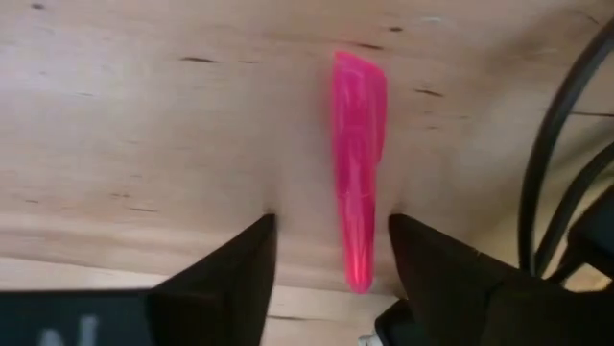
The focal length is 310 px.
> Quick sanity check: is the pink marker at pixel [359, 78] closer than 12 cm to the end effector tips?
yes
